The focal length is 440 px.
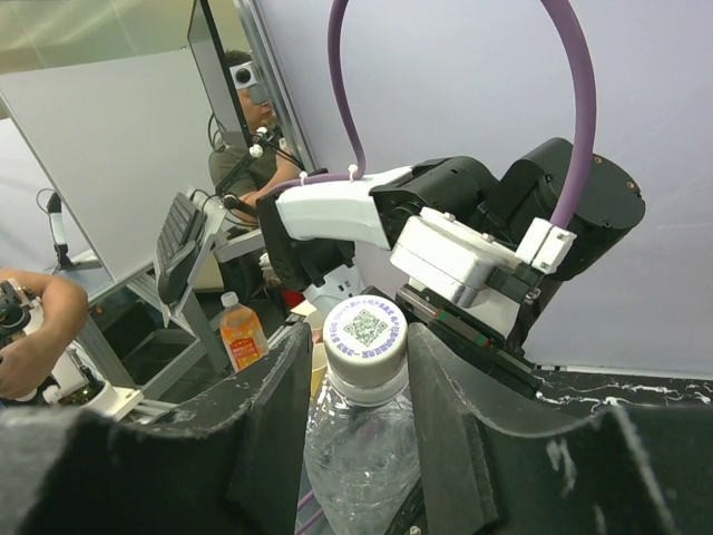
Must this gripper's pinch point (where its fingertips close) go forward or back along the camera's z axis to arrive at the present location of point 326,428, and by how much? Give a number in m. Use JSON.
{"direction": "forward", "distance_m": 0.027}

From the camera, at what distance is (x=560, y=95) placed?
57.8cm

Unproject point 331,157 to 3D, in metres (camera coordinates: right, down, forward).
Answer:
(-0.053, -0.205, 0.782)

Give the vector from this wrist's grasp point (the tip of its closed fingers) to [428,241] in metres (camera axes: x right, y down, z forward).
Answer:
(0.030, -0.032, 0.035)

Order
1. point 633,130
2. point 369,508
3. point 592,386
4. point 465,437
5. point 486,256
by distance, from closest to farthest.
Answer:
point 465,437
point 486,256
point 369,508
point 633,130
point 592,386

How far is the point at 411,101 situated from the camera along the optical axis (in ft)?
2.213

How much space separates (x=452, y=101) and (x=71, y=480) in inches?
27.05

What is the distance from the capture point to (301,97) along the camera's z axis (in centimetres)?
74.9

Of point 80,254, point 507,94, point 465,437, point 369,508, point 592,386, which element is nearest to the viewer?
point 465,437

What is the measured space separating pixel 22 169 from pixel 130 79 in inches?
36.91

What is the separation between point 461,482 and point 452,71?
2.133 ft

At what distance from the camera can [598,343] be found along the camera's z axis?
727 millimetres

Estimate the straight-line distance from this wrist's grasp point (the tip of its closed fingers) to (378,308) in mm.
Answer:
11

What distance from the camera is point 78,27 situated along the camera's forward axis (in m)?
2.429

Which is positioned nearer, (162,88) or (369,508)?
(369,508)

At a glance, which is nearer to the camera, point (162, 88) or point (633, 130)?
point (633, 130)

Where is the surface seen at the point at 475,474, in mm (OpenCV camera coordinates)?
(17, 30, 65)

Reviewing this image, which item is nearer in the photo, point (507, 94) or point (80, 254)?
point (507, 94)

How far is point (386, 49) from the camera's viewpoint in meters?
0.652

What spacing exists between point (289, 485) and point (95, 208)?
91.50 inches

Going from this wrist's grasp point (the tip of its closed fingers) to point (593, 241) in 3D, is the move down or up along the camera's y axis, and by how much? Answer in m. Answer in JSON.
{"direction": "up", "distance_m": 0.035}

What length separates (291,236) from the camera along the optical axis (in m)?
0.499

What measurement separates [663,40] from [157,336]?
113.01 inches

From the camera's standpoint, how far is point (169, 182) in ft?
7.781

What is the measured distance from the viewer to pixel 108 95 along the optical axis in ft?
6.896

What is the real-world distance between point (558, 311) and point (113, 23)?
2.787 m

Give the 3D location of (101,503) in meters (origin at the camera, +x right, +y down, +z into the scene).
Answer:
(-0.023, 0.021, 0.039)
